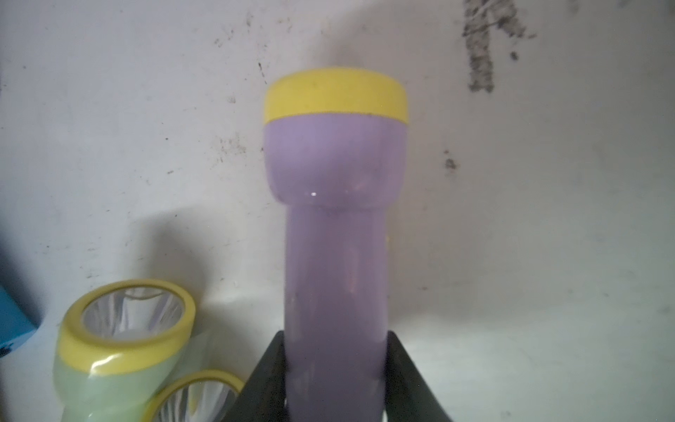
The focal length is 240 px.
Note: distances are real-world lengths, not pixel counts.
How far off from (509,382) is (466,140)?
102 mm

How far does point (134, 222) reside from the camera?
129 millimetres

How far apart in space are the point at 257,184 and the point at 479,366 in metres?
0.130

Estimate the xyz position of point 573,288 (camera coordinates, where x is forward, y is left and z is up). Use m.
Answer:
(0.100, -0.100, -0.032)

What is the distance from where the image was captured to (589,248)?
0.321ft

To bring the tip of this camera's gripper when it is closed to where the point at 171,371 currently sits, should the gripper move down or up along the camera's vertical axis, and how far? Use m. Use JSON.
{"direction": "down", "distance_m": 0.018}

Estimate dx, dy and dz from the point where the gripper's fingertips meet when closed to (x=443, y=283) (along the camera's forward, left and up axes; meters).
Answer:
(0.013, -0.049, 0.019)

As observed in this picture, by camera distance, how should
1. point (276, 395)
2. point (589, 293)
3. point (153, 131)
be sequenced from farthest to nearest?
1. point (153, 131)
2. point (589, 293)
3. point (276, 395)

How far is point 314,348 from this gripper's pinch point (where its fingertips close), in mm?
30

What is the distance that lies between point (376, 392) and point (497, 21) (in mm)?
141

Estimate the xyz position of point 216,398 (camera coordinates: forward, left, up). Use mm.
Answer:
(117, 59, -87)

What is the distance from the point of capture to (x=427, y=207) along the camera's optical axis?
107mm

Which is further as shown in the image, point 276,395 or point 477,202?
point 477,202

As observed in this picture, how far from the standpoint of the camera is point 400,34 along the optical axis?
105 mm

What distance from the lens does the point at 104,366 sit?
3.39 inches

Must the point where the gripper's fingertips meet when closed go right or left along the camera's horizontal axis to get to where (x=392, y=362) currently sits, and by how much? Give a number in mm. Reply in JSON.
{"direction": "right", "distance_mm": 18}

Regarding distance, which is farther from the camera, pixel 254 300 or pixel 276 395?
pixel 254 300

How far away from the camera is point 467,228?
0.344ft

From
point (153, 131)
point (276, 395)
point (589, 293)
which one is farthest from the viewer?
point (153, 131)

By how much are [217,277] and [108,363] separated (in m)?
0.047

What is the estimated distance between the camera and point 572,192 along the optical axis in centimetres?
9.8

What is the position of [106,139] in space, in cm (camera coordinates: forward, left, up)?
(13.0, 12.6, 3.5)

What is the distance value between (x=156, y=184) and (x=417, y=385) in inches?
5.70

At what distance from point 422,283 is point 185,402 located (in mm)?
120

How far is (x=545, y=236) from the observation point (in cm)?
10.0

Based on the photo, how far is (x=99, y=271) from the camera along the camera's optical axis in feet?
0.442

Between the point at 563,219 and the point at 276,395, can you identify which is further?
the point at 563,219
